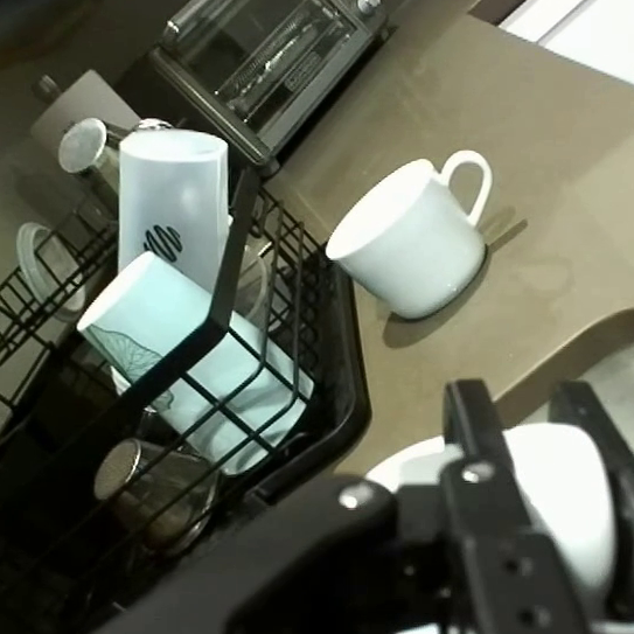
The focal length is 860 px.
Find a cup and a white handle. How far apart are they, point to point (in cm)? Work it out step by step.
Cup: at (172, 160), depth ≈ 55.7 cm
White handle: at (478, 160), depth ≈ 55.5 cm
Gap in the image plane ≈ 19.9 cm
Depth gap = 55.7 - 55.5 = 0.2 cm
Distance = √(gap in the image plane² + depth gap²) = √(19.9² + 0.2²) = 19.9 cm
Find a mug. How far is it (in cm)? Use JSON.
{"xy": [405, 242], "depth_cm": 52.6}
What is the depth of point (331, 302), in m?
0.69
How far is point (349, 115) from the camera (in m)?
1.44
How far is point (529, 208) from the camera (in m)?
0.60
